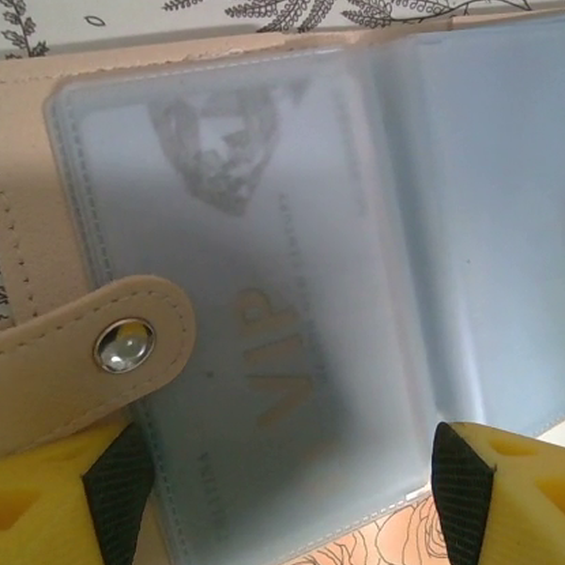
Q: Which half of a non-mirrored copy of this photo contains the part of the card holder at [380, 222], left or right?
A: Right.
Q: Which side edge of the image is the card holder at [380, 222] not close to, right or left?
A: Left.
